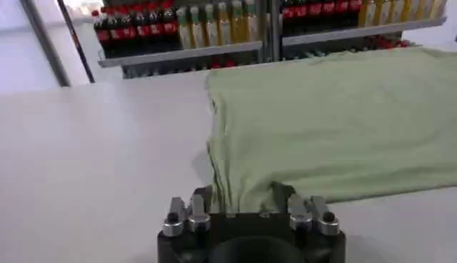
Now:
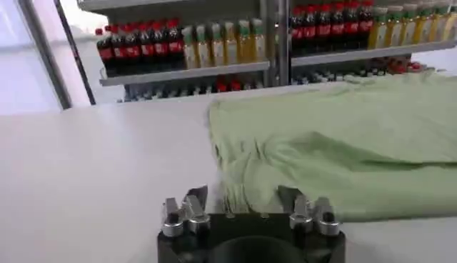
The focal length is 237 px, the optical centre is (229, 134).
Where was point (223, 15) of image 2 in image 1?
out of view
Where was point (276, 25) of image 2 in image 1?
[268, 5]
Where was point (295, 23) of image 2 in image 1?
[287, 2]
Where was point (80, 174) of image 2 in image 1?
[93, 136]
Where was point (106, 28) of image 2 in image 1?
[102, 9]
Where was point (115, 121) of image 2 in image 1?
[117, 95]
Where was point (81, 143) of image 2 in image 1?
[90, 113]
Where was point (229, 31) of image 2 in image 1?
[222, 12]
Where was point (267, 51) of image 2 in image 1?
[259, 31]
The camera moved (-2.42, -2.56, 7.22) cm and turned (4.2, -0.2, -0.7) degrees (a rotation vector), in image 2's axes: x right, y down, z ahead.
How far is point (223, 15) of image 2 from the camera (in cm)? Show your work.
Same point in image 1: out of view, so can't triangulate
Estimated depth: about 138.5 cm
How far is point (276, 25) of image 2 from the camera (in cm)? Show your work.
Same point in image 1: (268, 5)
Lens distortion: small
With the camera's turn undone = (268, 5) rotated by (-4.2, 0.2, 0.7) degrees = (269, 27)
Shift in x = 269 - 276 = -7 px, too small to triangulate
Estimated depth: about 107.2 cm
